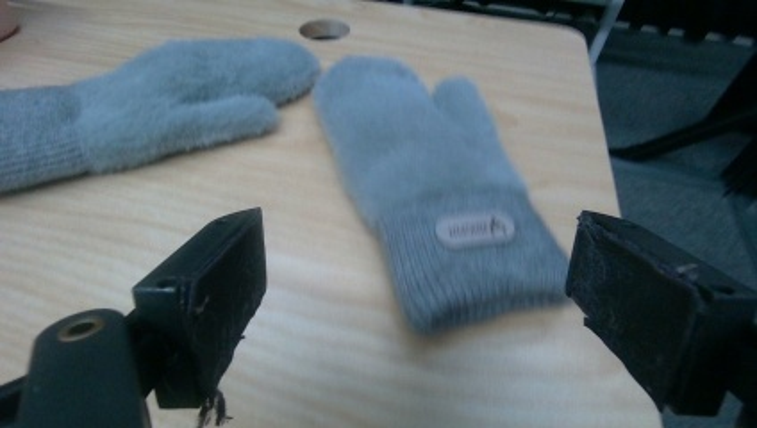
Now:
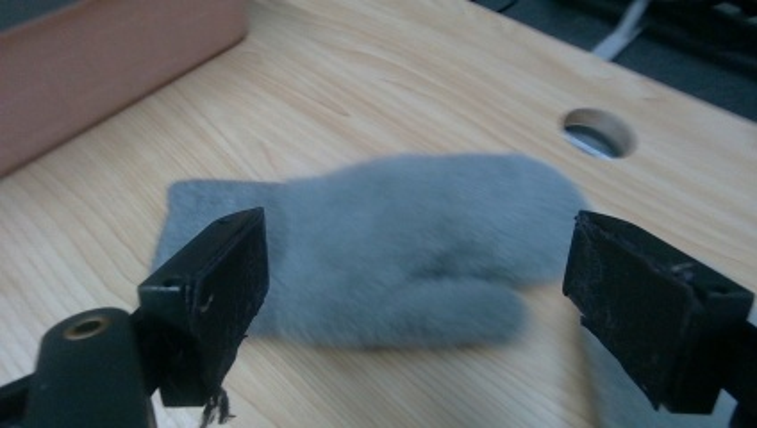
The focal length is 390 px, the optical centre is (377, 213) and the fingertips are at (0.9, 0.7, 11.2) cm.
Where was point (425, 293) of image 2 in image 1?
[194, 107]
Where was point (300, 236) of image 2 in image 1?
[92, 101]
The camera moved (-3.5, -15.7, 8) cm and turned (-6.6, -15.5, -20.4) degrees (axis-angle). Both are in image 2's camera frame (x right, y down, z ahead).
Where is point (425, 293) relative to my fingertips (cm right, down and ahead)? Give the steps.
Same point in image 1: (194, 107)
Lens distortion: small
With the camera's turn undone = (194, 107) rotated by (6.6, 15.5, 20.4) degrees = (357, 29)
Parallax in y = 29 − 293 = -264 px
Pixels from centre = 29 − 213 = -184 px
Depth = (focal length × move down − pixels from centre × move ahead) / parallax = (390 × (-15.7) − (-184) × 8) / (-264) = (-6123 − (-1472)) / (-264) = -4651 / (-264) = 17.6 cm
Right of the camera = (x − centre x) × depth / focal length = (425 − 377) × 17.6 / 390 = 2.2 cm
Down from the camera = (y − centre y) × depth / focal length = (293 − 213) × 17.6 / 390 = 3.6 cm
From the fingertips = (right, down, depth) − fingertips = (2.2, 3.6, 17.6) − (0.9, 0.7, 11.2) = (1.3, 2.9, 6.4) cm
Between the fingers? no
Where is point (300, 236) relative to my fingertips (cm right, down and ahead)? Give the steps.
Same point in image 1: (92, 101)
Lens distortion: small
With the camera's turn undone = (92, 101) rotated by (6.6, 15.5, 20.4) degrees = (275, 0)
Parallax in y = 0 − 236 = -236 px
Pixels from centre = 0 − 213 = -213 px
Depth = (focal length × move down − pixels from centre × move ahead) / parallax = (390 × (-15.7) − (-213) × 8) / (-236) = (-6123 − (-1704)) / (-236) = -4419 / (-236) = 18.7 cm
Right of the camera = (x − centre x) × depth / focal length = (300 − 377) × 18.7 / 390 = -3.7 cm
Down from the camera = (y − centre y) × depth / focal length = (236 − 213) × 18.7 / 390 = 1.1 cm
From the fingertips = (right, down, depth) − fingertips = (-3.7, 1.1, 18.7) − (0.9, 0.7, 11.2) = (-4.6, 0.4, 7.5) cm
Between the fingers? no
